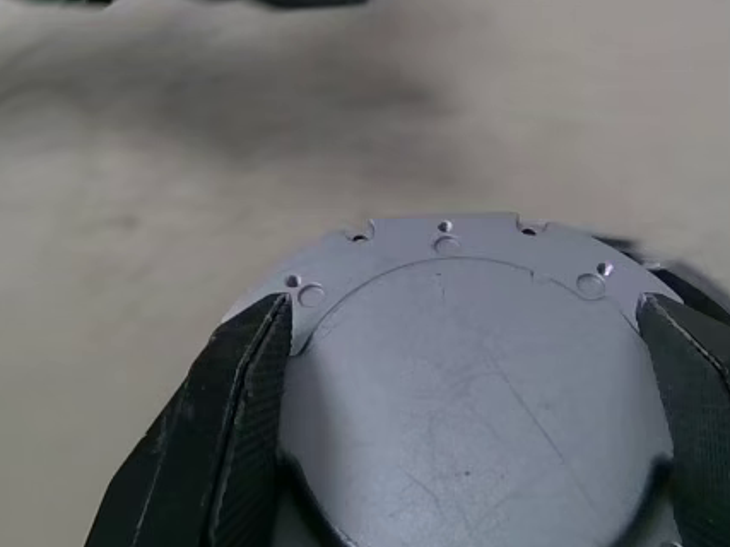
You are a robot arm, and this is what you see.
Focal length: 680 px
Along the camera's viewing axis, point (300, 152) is 0.192 m out.
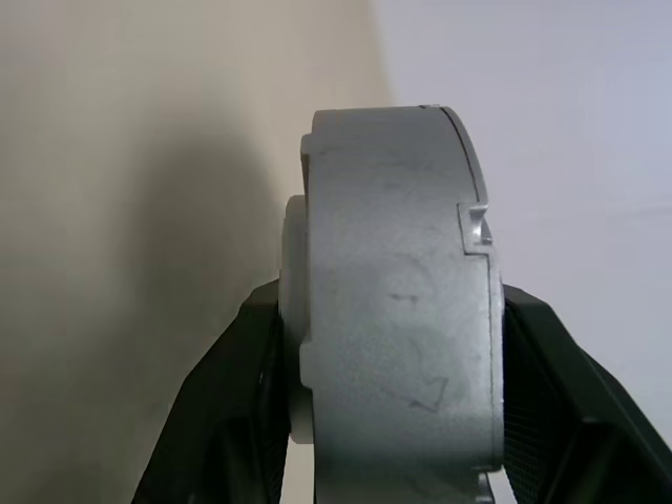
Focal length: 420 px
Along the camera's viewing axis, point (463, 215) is 0.067 m out.
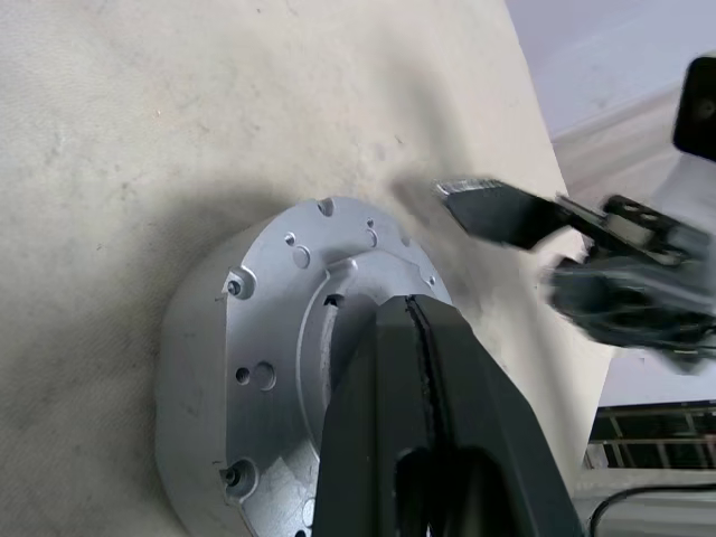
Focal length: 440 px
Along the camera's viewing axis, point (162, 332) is 0.102 m out.
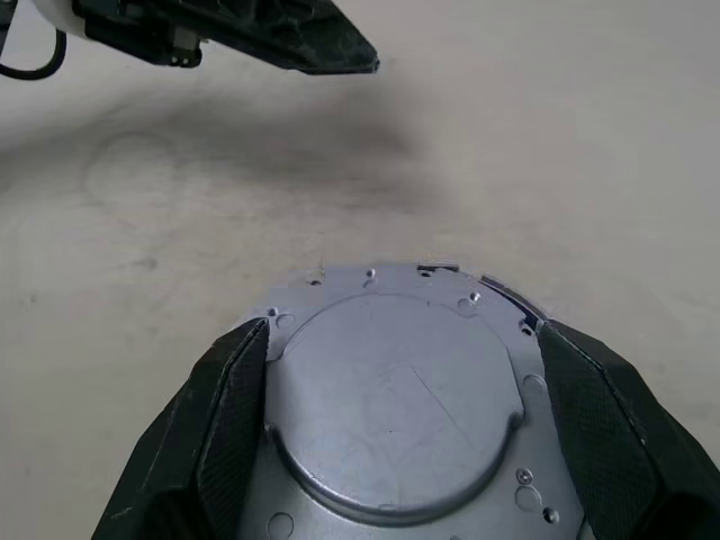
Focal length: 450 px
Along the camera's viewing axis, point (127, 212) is 0.189 m out.
